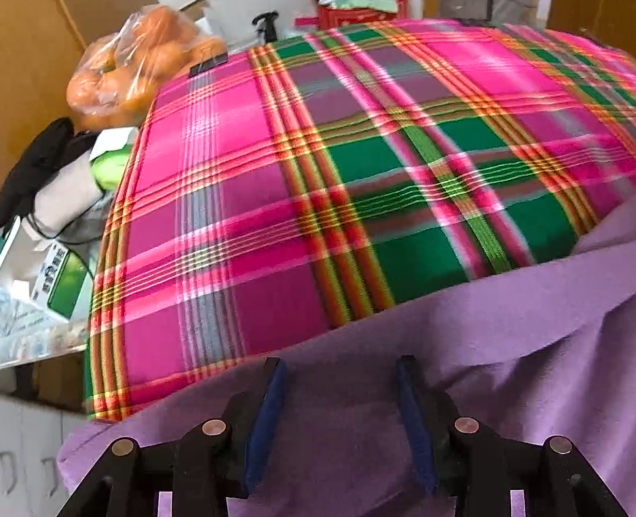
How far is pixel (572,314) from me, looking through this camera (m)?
roughly 0.102m

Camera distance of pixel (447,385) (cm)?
roughly 10.9cm

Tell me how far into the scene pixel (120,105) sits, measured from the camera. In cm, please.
roughly 42.3cm

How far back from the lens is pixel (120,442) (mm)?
roughly 65mm

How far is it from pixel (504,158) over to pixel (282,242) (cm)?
roughly 14.2cm

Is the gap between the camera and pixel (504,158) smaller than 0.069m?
nope

